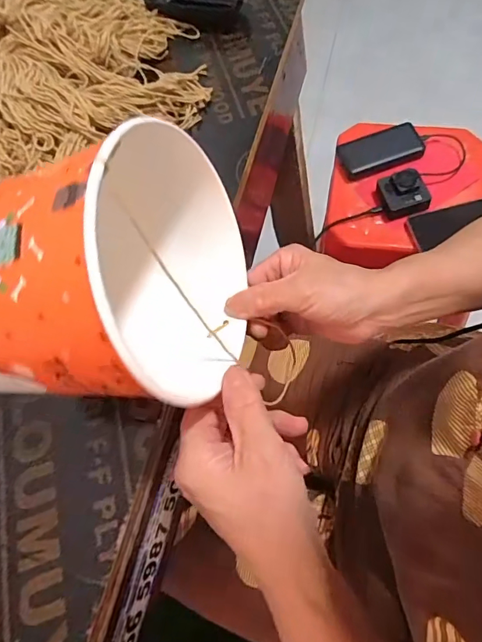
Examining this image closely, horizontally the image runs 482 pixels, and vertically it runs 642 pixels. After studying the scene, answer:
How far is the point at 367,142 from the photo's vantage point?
76.7 cm

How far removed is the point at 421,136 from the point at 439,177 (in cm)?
10.0

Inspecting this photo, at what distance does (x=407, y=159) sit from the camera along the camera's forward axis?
0.745 m

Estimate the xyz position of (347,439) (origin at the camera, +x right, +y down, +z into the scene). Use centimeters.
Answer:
(12.7, 12.4, 49.1)

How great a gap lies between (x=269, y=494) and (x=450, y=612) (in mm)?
108

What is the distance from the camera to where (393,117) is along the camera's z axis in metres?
1.805

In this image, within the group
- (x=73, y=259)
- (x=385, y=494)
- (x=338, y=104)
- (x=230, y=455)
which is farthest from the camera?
(x=338, y=104)

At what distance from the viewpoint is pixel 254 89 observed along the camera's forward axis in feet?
1.423

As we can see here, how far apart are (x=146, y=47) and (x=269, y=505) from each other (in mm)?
452

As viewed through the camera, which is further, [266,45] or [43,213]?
[266,45]

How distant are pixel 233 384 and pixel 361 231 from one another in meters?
0.545

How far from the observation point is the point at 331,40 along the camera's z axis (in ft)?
5.177

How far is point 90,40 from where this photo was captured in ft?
1.393

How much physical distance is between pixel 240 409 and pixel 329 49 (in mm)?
1809

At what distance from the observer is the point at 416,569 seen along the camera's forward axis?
265 mm

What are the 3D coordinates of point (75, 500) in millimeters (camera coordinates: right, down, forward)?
(-102, 114, 339)

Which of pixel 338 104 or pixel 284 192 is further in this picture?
pixel 338 104

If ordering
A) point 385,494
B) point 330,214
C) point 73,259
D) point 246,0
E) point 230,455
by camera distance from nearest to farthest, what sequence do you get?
1. point 73,259
2. point 230,455
3. point 385,494
4. point 246,0
5. point 330,214

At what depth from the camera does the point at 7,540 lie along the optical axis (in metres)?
0.340

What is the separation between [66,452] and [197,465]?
0.409 ft

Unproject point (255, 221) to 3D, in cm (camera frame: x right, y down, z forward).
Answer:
(4.0, -18.8, 78.5)

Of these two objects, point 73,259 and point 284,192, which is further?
point 284,192

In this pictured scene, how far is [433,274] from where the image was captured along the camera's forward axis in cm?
32.4
